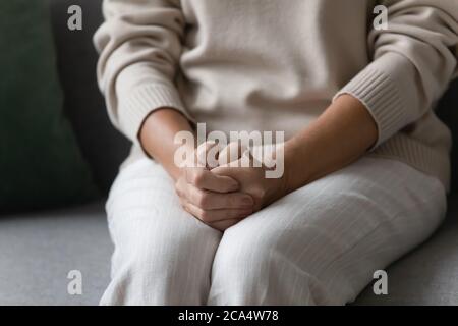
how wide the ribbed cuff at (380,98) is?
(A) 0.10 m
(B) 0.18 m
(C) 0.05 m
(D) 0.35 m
A
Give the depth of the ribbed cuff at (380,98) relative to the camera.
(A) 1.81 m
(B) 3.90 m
A
